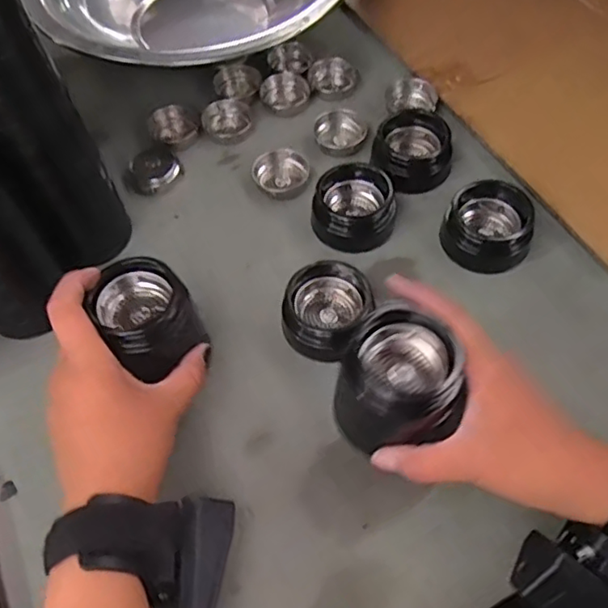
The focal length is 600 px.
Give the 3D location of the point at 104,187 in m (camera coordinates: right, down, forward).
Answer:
(-0.143, -0.083, 0.433)

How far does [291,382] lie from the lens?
39.4 centimetres

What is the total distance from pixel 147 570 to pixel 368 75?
44.9cm

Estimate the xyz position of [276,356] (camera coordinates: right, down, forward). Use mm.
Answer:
(-18, 35, 404)

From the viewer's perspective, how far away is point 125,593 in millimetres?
275

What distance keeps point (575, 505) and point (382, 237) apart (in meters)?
0.23

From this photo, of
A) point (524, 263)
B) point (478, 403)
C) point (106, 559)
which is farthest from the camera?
point (524, 263)

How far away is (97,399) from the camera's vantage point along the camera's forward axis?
0.32 meters

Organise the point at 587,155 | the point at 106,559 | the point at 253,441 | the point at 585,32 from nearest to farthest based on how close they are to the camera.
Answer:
the point at 106,559 < the point at 253,441 < the point at 587,155 < the point at 585,32

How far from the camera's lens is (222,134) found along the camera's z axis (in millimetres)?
509

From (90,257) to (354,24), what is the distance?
0.34m

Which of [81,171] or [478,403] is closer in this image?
[478,403]

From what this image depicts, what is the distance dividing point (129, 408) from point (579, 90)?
44.9cm

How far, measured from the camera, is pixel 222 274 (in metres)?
0.44

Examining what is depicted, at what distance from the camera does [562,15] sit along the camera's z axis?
570 mm

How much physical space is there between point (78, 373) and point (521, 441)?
0.23 metres

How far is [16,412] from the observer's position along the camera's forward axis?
0.39 m

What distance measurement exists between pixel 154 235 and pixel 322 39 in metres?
0.26

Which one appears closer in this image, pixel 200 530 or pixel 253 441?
pixel 200 530

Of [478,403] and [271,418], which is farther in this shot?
[271,418]

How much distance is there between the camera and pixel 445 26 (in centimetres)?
57.9

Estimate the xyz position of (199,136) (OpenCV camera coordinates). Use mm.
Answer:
(-89, -143, 513)

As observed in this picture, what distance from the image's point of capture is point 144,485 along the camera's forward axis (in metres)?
0.31
